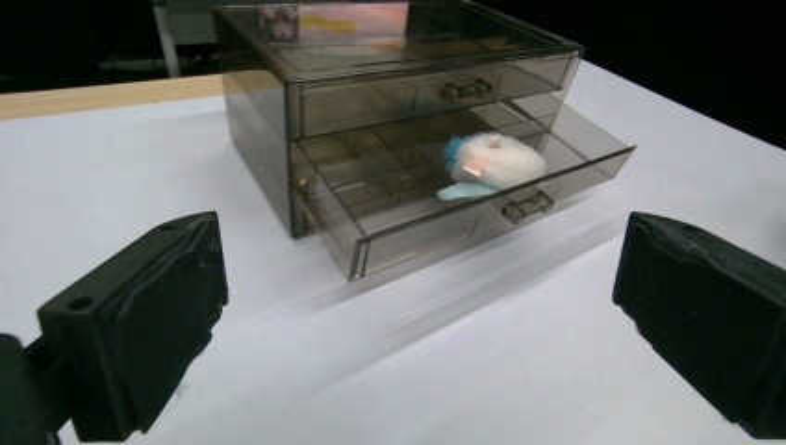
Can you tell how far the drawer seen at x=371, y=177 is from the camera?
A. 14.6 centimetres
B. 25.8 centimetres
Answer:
B
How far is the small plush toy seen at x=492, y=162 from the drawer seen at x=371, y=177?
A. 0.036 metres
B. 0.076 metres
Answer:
B
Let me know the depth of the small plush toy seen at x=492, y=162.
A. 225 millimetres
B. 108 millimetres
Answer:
A
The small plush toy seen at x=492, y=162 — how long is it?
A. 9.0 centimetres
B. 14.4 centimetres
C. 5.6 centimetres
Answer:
C
